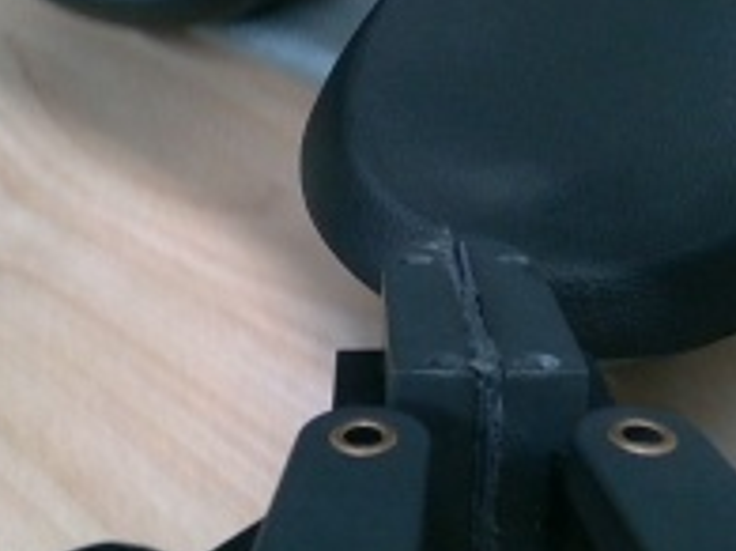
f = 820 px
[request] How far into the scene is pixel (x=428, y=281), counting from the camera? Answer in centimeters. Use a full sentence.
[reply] The range from the camera to pixel (x=428, y=281) is 9.1 cm.
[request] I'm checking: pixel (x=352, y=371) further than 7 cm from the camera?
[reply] yep
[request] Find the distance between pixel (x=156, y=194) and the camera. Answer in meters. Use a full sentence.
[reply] From the lens, pixel (x=156, y=194) is about 0.177 m away.
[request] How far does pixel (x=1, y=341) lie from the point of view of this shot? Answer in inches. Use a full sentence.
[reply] From the lens, pixel (x=1, y=341) is about 6.5 in away.
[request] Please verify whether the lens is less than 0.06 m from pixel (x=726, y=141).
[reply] nope
